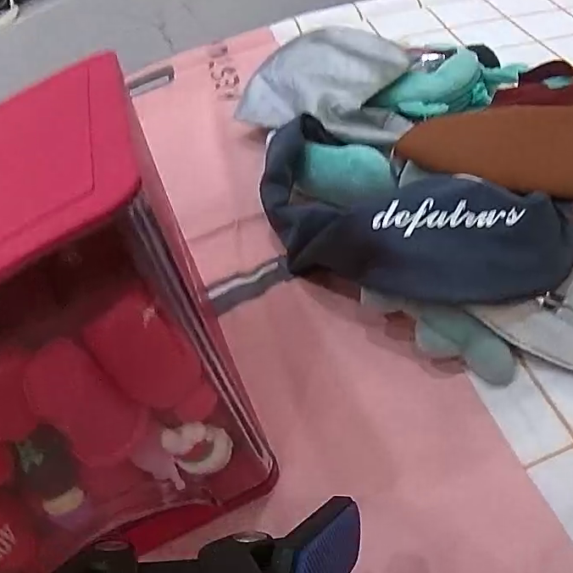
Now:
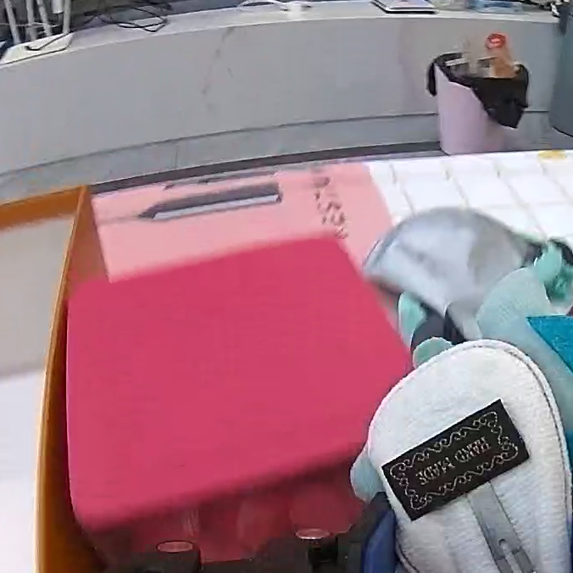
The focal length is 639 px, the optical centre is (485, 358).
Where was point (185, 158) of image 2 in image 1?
hidden
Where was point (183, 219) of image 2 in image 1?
hidden
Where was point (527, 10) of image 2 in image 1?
out of view
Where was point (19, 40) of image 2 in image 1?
out of view
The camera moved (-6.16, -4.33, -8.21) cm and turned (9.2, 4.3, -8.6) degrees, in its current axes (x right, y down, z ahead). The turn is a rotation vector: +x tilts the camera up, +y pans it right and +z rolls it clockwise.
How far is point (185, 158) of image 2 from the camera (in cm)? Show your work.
In image 1: hidden, so can't triangulate
Depth by eye ~ 139.8 cm
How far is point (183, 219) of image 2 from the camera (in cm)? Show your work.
In image 1: hidden, so can't triangulate
Depth by eye ~ 44.6 cm
